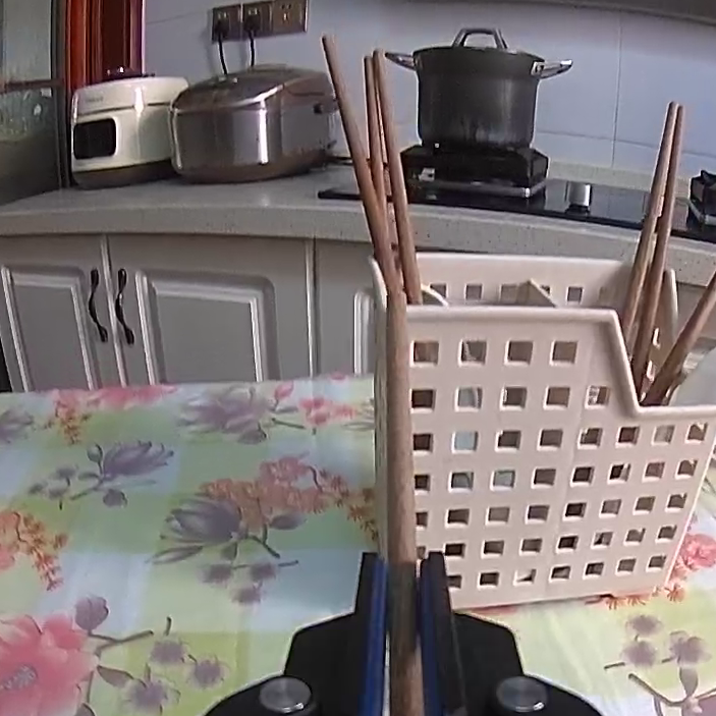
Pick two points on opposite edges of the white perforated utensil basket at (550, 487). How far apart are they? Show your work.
Physical size ~ 16.1 cm
Edges: (564, 258), (575, 597)
Size in the image = sqrt((575 - 564)**2 + (597 - 258)**2) = 339 px
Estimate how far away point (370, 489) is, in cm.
37.7
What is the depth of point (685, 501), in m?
0.263
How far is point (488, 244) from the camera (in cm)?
70.2
